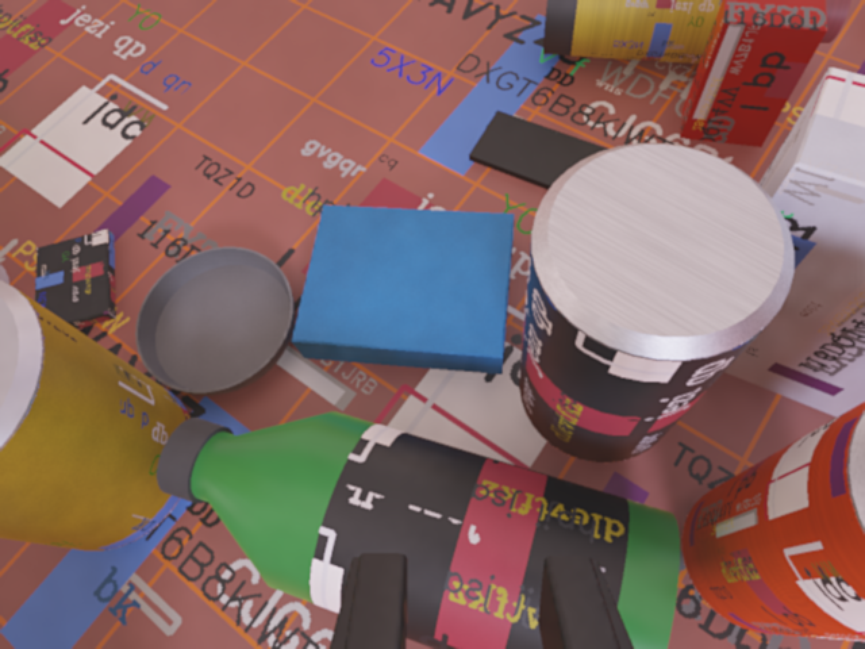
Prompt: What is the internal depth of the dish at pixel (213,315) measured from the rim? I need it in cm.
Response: 1.1

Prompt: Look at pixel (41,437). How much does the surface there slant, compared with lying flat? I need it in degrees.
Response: 90

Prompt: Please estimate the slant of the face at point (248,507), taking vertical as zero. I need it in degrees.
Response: 53

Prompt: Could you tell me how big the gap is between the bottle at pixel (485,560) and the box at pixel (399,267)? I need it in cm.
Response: 3.5

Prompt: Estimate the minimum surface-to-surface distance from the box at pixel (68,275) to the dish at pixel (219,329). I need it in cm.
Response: 2.1

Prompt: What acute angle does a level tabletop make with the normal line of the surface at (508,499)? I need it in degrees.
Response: 59

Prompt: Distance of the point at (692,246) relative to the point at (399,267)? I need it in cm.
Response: 14.7

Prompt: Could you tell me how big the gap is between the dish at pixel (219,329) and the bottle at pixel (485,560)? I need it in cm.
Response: 2.3

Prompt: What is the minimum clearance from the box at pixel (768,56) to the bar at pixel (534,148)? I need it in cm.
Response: 3.2

